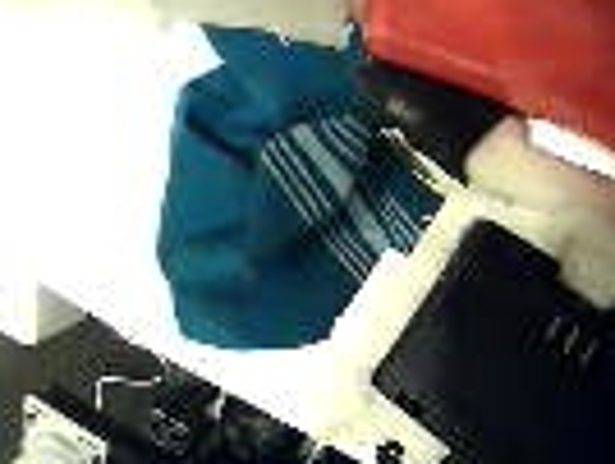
[request] depth check: the surface at (351, 291) beyond the surface at (52, 323)?
[reply] No
[request] Please verify whether the lens is less than 14 cm from the surface at (208, 62).
[reply] No
[request] Camera distance of the surface at (20, 218) in centimeters? Roughly is fine. Just the number.
[reply] 37
[request] the camera and the surface at (245, 250) less than 10 cm apart?
[reply] No
[request] For the surface at (401, 190) and the surface at (98, 287), which is farther from the camera?
[reply] surface at (98, 287)
[request] The surface at (52, 323) is how far from the surface at (98, 287) in centimeters? Roughly is fine. Just the number.
[reply] 69
